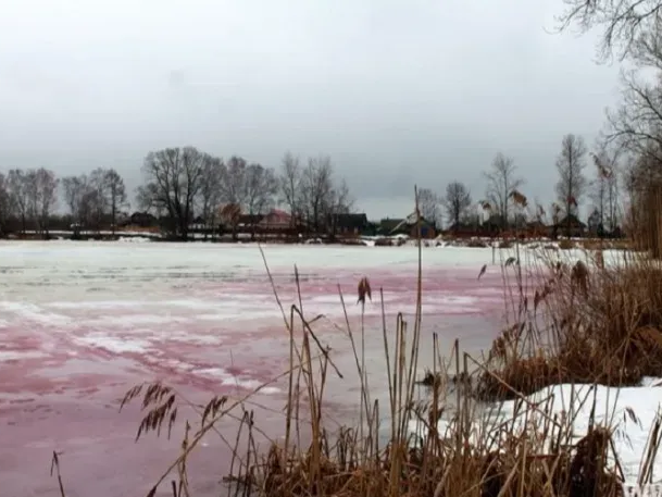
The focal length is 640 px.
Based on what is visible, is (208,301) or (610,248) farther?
(208,301)

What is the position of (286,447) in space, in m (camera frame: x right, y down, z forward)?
(-0.15, 0.66, 2.13)

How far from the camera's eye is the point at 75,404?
3802 mm

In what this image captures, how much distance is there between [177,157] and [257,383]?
218ft

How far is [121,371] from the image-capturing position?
461cm

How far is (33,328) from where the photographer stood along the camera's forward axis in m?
6.44

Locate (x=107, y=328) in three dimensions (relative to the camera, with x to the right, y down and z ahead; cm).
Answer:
(-219, 79, 644)

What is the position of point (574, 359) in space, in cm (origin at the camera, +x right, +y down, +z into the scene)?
(148, 67, 381)

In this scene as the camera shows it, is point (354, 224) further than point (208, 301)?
Yes

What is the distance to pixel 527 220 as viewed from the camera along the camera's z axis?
4.20 m

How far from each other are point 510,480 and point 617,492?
22.5 inches

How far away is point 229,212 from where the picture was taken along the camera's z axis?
2337 millimetres

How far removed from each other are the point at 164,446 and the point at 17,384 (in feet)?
5.64

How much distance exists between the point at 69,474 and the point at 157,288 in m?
7.97

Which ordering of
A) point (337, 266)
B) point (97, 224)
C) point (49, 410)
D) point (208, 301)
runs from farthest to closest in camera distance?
point (97, 224) > point (337, 266) > point (208, 301) > point (49, 410)

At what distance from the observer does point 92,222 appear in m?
73.3

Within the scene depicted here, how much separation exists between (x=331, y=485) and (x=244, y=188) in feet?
221

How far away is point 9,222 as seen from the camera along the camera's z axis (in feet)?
220

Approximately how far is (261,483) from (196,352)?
300 centimetres

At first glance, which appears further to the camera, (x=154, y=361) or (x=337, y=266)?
(x=337, y=266)

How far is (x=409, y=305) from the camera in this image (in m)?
8.32

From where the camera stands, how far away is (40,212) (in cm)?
7558

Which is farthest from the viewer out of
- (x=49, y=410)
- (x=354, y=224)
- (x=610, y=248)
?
(x=354, y=224)
